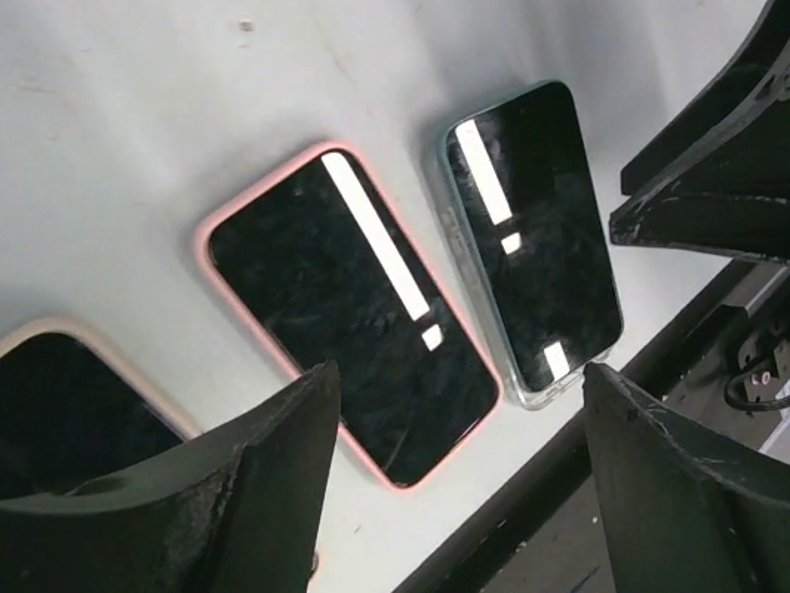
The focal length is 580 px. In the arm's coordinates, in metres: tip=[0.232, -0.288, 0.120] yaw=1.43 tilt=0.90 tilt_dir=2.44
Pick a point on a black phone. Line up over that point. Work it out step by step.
Black phone: at (70, 423)
Going straight down, the gripper lands at: (324, 321)
Offset right in the image: about -0.087 m
Offset up in the image: about -0.026 m
Image right, in the arm's axes = (cos(yaw), sin(yaw)) = (cos(1.43), sin(1.43)) = (0.140, 0.990)
Image up, in the arm's axes = (-sin(yaw), cos(yaw)) = (-0.990, 0.140)
Move = offset right * image right + offset up * image up = -0.087 * (0.140, 0.990) + (-0.026) * (-0.990, 0.140) = (0.014, -0.090) m
New position = tip + move = (0.232, -0.288) + (0.014, -0.090) = (0.246, -0.378) m
Distance to move = sqrt(0.014^2 + (-0.090)^2) = 0.091 m
Lined up before moving (within 0.02 m)? 0.091 >= 0.02, so no
